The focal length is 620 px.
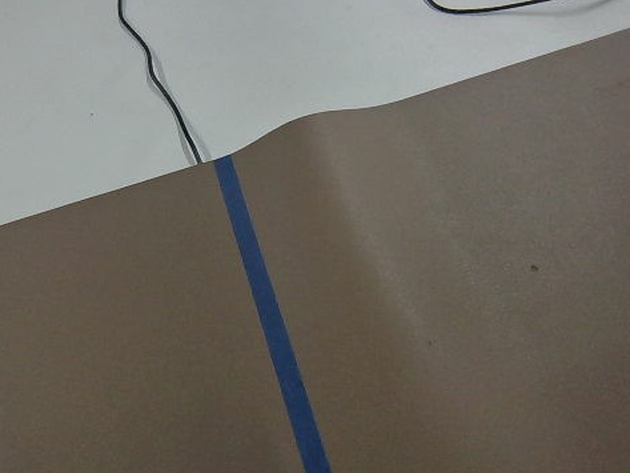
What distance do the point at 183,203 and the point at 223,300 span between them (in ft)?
0.203

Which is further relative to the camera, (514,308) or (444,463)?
(514,308)

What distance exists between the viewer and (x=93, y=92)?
1.694 ft

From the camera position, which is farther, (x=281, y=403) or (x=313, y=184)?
(x=313, y=184)

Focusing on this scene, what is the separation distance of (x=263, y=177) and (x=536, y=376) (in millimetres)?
161

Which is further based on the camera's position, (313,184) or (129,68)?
(129,68)

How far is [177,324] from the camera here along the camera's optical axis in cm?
29.0

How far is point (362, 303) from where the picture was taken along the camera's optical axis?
28.6 cm

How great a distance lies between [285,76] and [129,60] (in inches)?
5.56

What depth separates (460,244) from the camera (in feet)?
0.976

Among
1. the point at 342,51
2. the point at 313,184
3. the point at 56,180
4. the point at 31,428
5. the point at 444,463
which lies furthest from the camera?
the point at 342,51

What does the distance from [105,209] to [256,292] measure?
9.8 centimetres

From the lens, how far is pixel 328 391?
26.8 cm

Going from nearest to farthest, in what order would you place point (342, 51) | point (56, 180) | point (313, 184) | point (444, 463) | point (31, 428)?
point (444, 463), point (31, 428), point (313, 184), point (56, 180), point (342, 51)

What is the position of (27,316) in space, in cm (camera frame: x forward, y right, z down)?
(30.0, -14.1, 3.9)

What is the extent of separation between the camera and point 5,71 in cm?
53.8

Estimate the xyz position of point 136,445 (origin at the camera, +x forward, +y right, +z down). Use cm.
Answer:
(26.5, -7.7, 9.0)

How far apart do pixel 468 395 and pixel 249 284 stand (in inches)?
4.32

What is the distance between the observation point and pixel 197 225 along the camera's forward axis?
31.5 cm

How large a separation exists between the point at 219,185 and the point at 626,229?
199 millimetres

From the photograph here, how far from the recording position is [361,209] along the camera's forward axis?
1.017ft

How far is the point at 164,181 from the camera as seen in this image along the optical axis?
33.1cm

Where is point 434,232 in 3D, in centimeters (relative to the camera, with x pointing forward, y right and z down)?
(30.2, 5.8, -0.2)
